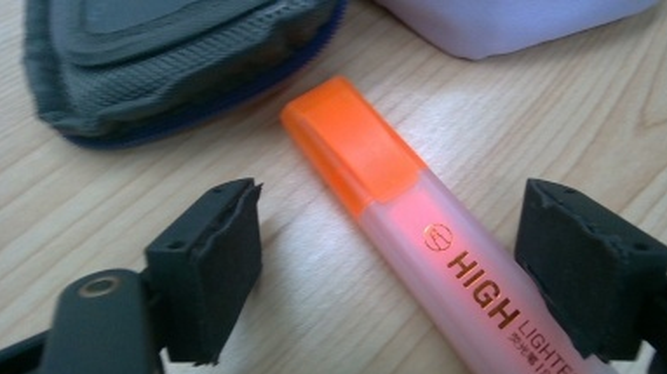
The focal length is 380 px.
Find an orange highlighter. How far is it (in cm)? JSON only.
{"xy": [432, 253], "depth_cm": 9.3}
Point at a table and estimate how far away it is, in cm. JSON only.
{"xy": [284, 331], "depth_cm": 9.6}
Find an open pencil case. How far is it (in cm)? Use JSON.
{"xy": [171, 60], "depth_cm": 10.4}
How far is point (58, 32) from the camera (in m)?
0.116
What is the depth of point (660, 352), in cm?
6.2
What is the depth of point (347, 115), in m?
0.105
